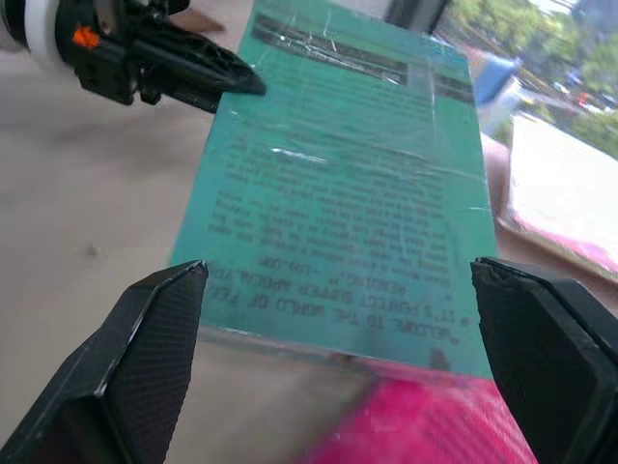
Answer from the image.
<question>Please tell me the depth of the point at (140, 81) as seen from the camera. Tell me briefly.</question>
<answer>The camera is 8.4 in from the point at (140, 81).</answer>
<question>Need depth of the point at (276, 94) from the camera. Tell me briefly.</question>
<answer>Around 7.2 in.</answer>
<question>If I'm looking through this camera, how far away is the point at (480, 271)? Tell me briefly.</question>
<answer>Its depth is about 3.7 in.</answer>
